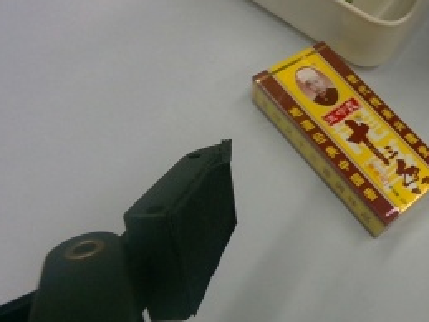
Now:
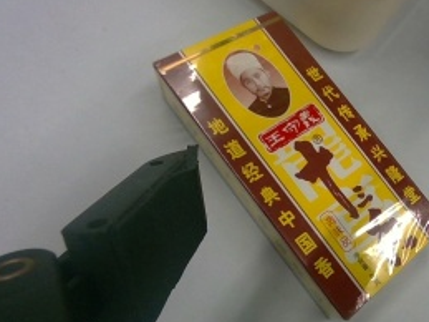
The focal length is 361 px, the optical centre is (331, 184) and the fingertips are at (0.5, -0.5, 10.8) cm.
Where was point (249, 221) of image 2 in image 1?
[314, 176]
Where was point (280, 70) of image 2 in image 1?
[330, 77]
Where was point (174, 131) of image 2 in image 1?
[262, 122]
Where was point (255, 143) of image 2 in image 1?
[320, 121]
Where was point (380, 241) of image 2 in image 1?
[405, 179]
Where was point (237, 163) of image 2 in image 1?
[310, 133]
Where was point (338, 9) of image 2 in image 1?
[366, 36]
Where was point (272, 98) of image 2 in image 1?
[327, 94]
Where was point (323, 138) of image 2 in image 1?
[362, 117]
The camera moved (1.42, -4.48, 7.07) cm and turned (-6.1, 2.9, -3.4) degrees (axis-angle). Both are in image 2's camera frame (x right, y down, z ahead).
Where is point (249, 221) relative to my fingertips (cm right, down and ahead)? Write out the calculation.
Match in image 1: (314, 176)
Lens distortion: small
Corrected for the turn = (314, 176) rotated by (6.1, -2.9, 3.4) degrees = (297, 136)
Shift in y = 136 − 221 = -85 px
Pixels from centre = 136 − 184 = -48 px
Depth = (focal length × move down − pixels from centre × move ahead) / shift = (361 × (-4.48) − (-48) × 7.07) / (-85) = (-1617.28 − (-339.36)) / (-85) = -1277.92 / (-85) = 15.0 cm
Right of the camera = (x − centre x) × depth / focal length = (249 − 331) × 15.0 / 361 = -3.4 cm
Down from the camera = (y − centre y) × depth / focal length = (221 − 184) × 15.0 / 361 = 1.5 cm
From the fingertips = (right, down, depth) − fingertips = (-3.4, 1.5, 15.0) − (0.5, -0.5, 10.8) = (-3.9, 2.0, 4.2) cm
If I closed now, would that point be between the fingertips? no
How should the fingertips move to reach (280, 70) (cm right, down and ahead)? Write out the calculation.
Match in image 1: (330, 77)
Lens distortion: small
Corrected for the turn = (330, 77) rotated by (6.1, -2.9, 3.4) degrees = (319, 33)
Shift in x = 319 − 280 = 39 px
Pixels from centre = 319 − 331 = -12 px
Depth = (focal length × move right − pixels from centre × move ahead) / shift = (361 × 1.42 − (-12) × 7.07) / 39 = (512.62 − (-84.84)) / 39 = 597.46 / 39 = 15.3 cm
Right of the camera = (x − centre x) × depth / focal length = (280 − 331) × 15.3 / 361 = -2.2 cm
Down from the camera = (y − centre y) × depth / focal length = (70 − 184) × 15.3 / 361 = -4.8 cm
From the fingertips = (right, down, depth) − fingertips = (-2.2, -4.8, 15.3) − (0.5, -0.5, 10.8) = (-2.7, -4.3, 4.5) cm
If I closed now, would that point be between the fingertips? no
